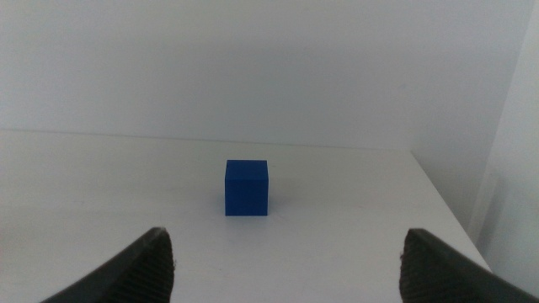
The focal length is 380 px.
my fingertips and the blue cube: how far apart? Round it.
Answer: 13 inches
